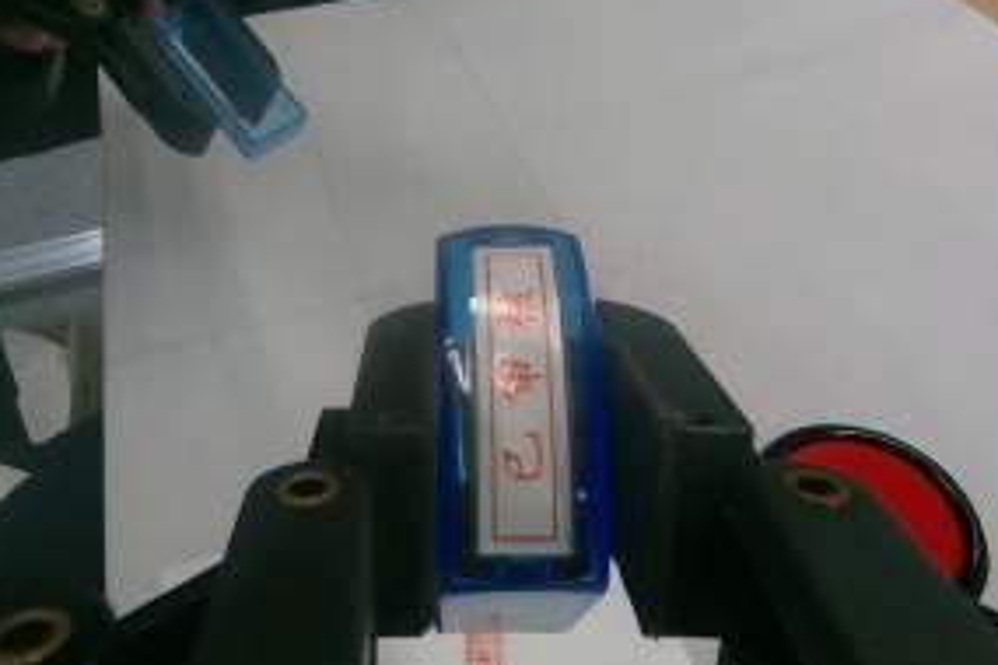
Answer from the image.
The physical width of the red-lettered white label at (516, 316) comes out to 0.4 in.
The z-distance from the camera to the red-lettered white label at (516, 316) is 3.6 in.
